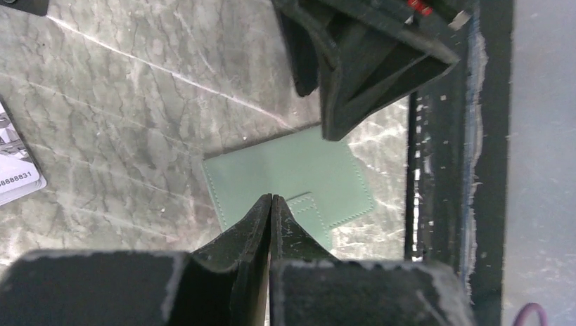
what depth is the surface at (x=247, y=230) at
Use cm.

That's 9.6 cm.

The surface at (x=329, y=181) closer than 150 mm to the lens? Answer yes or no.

no

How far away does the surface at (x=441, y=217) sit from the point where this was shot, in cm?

29.1 cm.

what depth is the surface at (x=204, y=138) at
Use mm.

It's about 214 mm away.

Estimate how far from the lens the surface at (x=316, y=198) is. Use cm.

Depth: 22.6 cm.

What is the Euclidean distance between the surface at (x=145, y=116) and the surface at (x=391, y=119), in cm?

It's about 19.7 cm.

